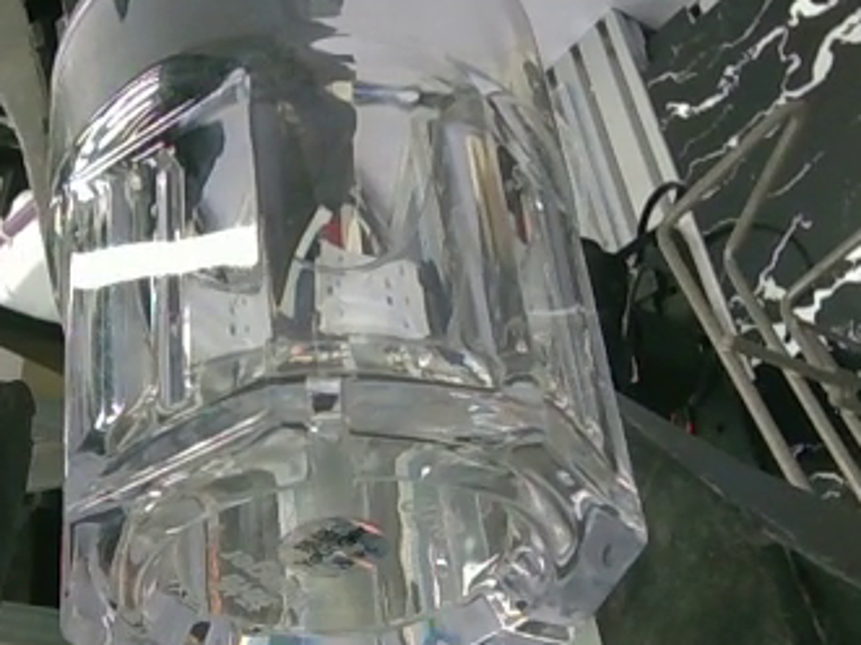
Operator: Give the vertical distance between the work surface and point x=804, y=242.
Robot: 0 cm.
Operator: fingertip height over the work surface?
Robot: 44 cm.
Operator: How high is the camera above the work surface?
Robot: 51 cm.
